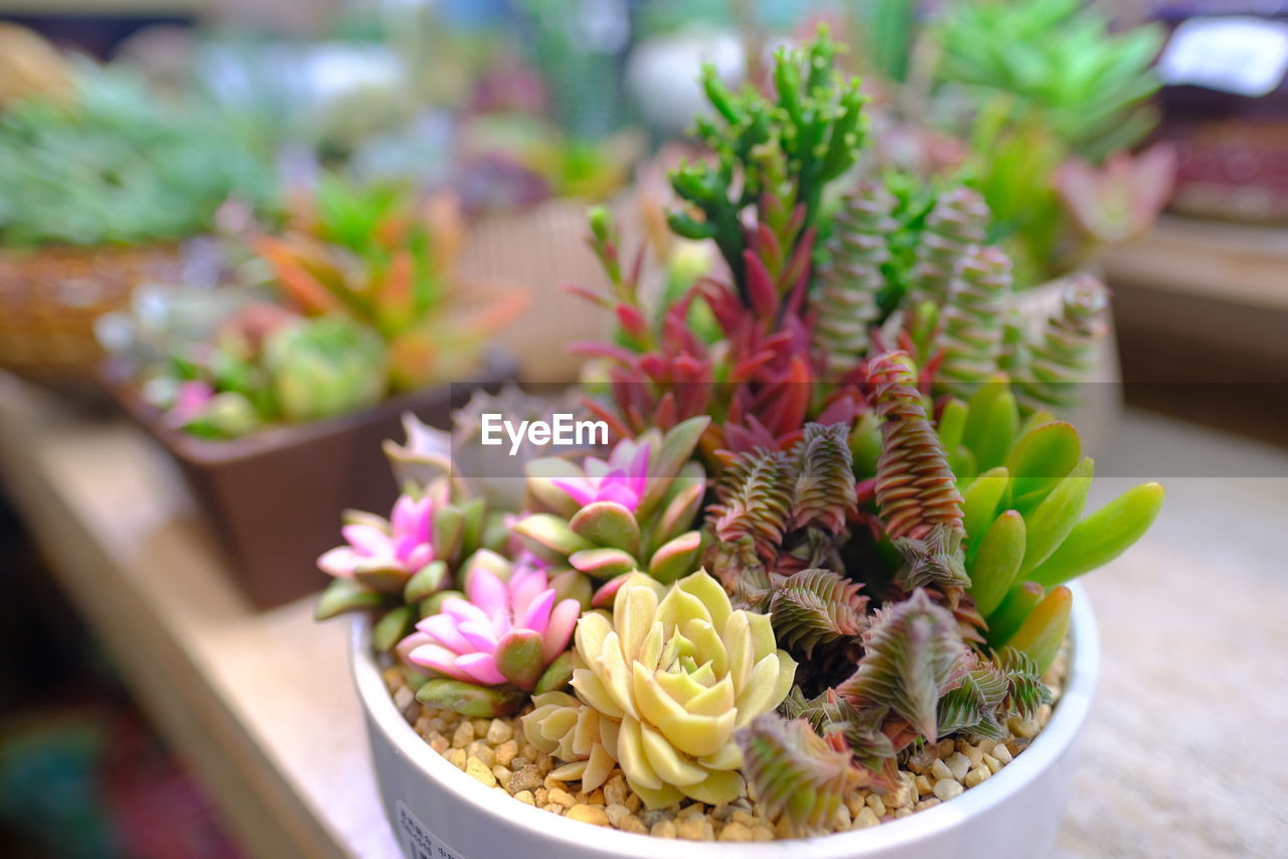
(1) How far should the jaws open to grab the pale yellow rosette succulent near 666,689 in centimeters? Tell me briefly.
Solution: Approximately 5.0 cm.
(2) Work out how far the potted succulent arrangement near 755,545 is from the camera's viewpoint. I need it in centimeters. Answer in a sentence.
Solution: I'd estimate 24.5 cm.
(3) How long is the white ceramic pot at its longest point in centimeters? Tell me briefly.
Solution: Maybe 13.7 cm.
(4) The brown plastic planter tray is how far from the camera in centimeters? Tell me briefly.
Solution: Depth: 37.0 cm.
